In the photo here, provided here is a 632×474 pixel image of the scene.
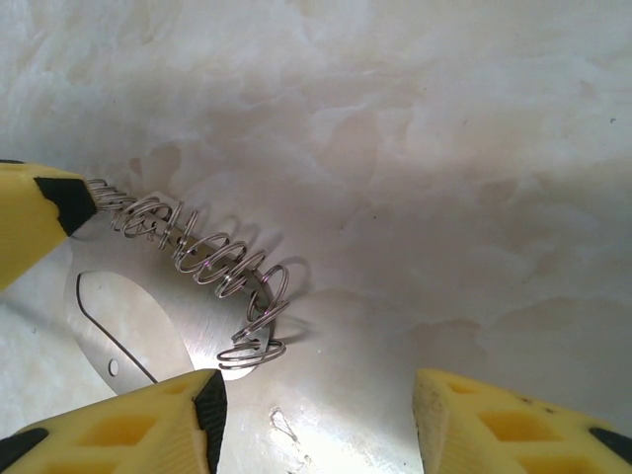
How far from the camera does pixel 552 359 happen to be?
96 mm

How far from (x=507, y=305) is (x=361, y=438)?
59 millimetres

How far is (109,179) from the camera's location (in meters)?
0.206

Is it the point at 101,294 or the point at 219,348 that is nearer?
the point at 219,348

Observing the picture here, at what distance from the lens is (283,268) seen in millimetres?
140

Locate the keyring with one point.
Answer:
[178,296]

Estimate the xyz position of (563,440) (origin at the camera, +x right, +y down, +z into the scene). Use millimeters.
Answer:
(39, 31, 60)

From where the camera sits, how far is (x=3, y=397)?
0.232 metres

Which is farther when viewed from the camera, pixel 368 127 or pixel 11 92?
pixel 11 92

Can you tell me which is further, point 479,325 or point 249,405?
point 249,405

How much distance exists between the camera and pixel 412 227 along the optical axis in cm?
11.9

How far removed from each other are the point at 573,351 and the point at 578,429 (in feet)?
0.121

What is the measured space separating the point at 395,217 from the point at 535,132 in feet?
0.147

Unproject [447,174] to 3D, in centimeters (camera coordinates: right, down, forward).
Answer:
(3.9, -2.0, 11.5)

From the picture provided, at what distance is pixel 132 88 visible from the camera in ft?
0.679

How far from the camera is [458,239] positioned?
11.1 centimetres

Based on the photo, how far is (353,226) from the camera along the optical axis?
129mm

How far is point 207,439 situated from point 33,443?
3.2 centimetres
